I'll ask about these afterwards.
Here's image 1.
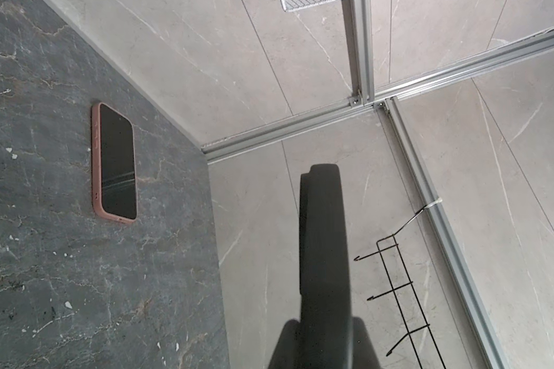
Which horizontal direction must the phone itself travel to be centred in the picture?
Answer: right
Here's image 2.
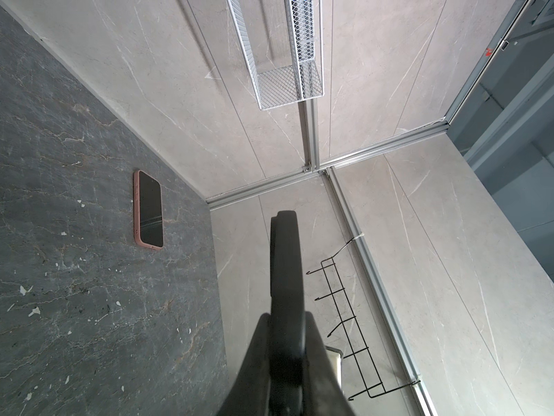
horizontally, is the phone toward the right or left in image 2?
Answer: left
